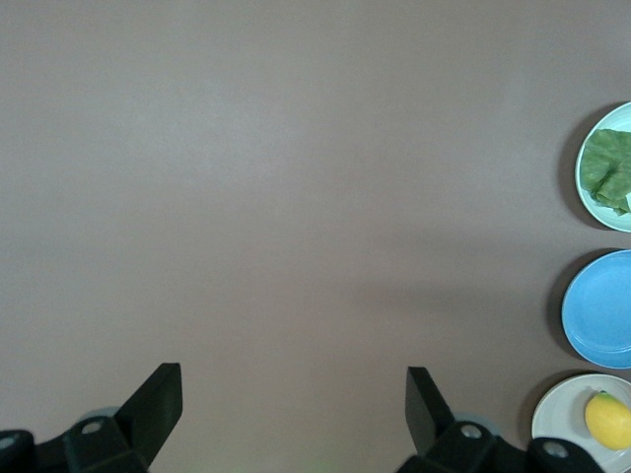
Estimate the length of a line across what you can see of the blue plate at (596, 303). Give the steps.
True size ≈ 17.4 cm
Edge pixels: (596, 259), (596, 363)
Size in the image = 363 - 259 = 104 px
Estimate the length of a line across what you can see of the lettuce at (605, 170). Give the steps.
True size ≈ 11.5 cm
Edge pixels: (605, 129), (605, 205)
Size in the image = 205 - 129 = 76 px
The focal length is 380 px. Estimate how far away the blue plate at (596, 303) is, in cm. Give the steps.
Distance from the camera = focal length * true size / size in the image = 380 * 17.4 / 104 = 63.6 cm
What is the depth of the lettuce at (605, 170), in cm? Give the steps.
Distance from the camera = focal length * true size / size in the image = 380 * 11.5 / 76 = 57.5 cm
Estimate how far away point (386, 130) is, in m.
0.595
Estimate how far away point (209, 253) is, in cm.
63.3
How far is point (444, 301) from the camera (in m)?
0.633
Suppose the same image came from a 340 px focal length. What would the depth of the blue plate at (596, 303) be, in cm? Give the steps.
Distance from the camera = focal length * true size / size in the image = 340 * 17.4 / 104 = 56.9 cm
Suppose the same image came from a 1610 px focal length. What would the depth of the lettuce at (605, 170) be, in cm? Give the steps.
Distance from the camera = focal length * true size / size in the image = 1610 * 11.5 / 76 = 243.6 cm
